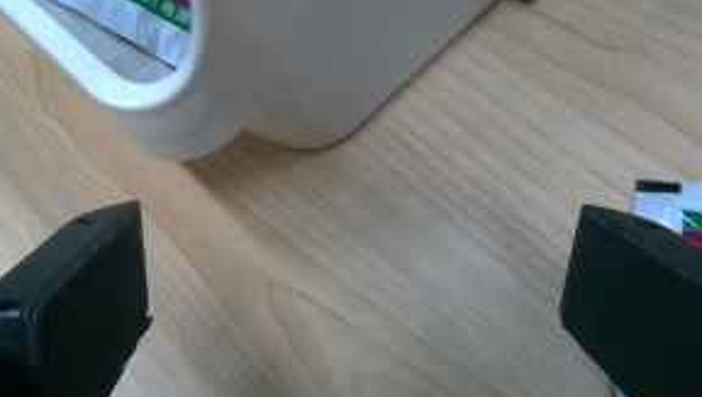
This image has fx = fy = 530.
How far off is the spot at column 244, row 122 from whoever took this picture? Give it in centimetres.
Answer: About 11 centimeters.
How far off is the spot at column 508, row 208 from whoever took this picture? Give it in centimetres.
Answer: About 14 centimeters.
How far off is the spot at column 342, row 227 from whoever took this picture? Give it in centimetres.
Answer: About 14 centimeters.
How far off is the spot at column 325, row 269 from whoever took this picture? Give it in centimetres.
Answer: About 14 centimeters.
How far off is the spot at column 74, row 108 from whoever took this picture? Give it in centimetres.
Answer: About 17 centimeters.
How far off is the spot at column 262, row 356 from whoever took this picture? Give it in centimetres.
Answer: About 12 centimeters.
